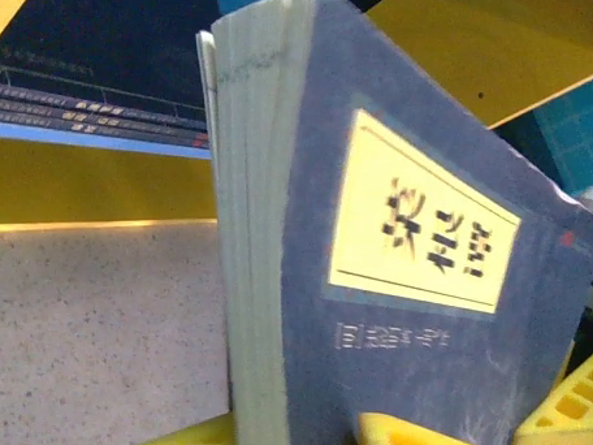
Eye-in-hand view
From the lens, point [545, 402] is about 195 mm away.
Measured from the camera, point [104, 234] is 438 mm away.
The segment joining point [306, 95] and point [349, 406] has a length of 53 mm.
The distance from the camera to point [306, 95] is 70 mm.
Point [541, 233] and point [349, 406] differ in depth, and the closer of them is point [349, 406].
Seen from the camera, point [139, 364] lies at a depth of 413 mm.
